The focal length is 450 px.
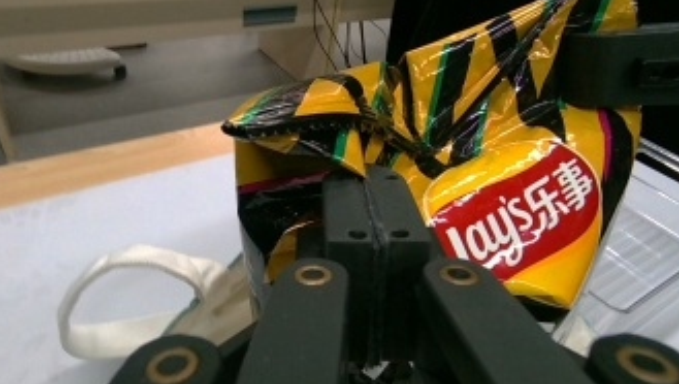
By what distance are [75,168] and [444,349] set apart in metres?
0.493

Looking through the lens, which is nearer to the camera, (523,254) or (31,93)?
(523,254)

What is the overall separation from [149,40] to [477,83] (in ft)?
4.751

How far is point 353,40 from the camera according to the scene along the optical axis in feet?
6.204

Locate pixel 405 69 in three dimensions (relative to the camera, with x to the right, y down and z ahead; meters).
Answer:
(0.023, -0.043, 0.156)

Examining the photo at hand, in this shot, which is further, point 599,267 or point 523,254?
point 599,267

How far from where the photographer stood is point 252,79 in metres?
1.943

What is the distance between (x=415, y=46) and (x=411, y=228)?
1580 millimetres

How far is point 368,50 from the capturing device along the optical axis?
6.367 feet

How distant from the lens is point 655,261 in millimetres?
455

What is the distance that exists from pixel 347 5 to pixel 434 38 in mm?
379

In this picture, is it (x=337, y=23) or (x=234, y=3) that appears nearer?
(x=234, y=3)

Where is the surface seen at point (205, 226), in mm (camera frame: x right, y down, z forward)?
(-121, 30, 397)

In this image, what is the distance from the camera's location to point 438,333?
6.6cm

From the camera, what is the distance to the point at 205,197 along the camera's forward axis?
0.427 m

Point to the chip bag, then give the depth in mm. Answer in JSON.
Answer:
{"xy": [504, 186], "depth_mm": 114}

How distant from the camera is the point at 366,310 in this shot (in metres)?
0.082

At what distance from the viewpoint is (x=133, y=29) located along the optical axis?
1322 mm
